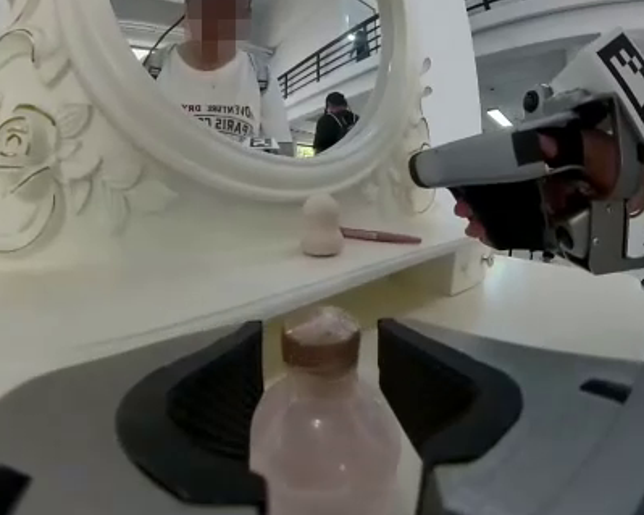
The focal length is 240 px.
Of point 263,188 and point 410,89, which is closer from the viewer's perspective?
point 263,188

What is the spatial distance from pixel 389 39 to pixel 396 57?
0.157 feet

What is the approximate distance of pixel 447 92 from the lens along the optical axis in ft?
1.506

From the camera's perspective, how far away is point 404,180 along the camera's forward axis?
386 millimetres

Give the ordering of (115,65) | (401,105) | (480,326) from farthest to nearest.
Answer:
(401,105) > (480,326) > (115,65)

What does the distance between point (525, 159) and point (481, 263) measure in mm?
301

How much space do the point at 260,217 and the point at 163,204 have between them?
0.095 metres

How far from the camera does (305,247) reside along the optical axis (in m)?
0.238

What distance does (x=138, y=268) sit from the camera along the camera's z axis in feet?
0.620

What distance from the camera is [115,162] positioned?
0.504 ft

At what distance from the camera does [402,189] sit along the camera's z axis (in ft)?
1.275

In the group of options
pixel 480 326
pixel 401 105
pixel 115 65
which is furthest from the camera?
pixel 401 105

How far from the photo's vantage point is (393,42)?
1.069 ft

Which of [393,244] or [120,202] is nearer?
[120,202]

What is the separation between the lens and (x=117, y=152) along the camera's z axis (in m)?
0.152

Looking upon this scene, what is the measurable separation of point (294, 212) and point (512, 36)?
313.5cm

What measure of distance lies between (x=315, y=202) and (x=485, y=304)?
0.276m

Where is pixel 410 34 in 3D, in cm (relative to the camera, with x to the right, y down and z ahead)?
(16.6, -39.4, 31.0)

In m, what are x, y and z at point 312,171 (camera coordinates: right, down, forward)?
(-0.011, -0.095, 0.260)

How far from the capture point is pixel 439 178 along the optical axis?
0.137 metres

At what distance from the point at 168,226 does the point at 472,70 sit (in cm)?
99.2

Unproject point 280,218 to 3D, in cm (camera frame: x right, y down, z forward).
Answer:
(-4.6, -4.2, 26.1)
